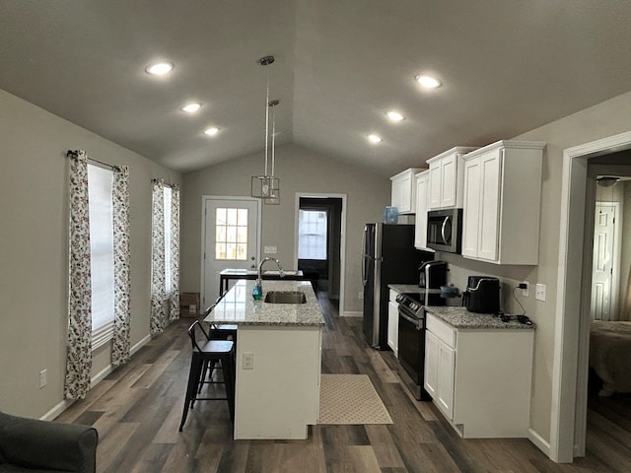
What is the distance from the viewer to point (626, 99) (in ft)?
7.83

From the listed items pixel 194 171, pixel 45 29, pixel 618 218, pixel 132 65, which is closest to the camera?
pixel 45 29

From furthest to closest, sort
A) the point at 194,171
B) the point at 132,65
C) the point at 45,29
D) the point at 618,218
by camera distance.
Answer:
the point at 194,171
the point at 618,218
the point at 132,65
the point at 45,29

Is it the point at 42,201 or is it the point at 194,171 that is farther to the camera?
the point at 194,171

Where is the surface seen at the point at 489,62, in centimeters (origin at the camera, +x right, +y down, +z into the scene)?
(105, -105, 262)

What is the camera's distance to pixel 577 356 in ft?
9.66

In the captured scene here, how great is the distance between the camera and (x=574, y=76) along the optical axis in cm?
240

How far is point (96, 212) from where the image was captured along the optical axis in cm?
418

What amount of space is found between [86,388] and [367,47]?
3562mm

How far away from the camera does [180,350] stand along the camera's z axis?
5.33 meters

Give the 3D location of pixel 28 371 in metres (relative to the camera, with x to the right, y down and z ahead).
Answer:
(-2.01, 0.95, 3.03)

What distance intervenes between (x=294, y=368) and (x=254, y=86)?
264cm

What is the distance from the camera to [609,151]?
259cm

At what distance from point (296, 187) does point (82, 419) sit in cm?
500

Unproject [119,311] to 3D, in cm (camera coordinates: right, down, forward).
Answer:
(-206, 79, 457)

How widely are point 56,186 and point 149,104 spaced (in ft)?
3.36

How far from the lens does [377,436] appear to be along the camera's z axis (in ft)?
10.8

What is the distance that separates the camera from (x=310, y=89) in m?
4.43

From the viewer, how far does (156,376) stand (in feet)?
14.4

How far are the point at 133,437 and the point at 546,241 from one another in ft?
10.8

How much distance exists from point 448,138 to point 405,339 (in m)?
2.08

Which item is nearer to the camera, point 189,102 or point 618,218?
point 189,102
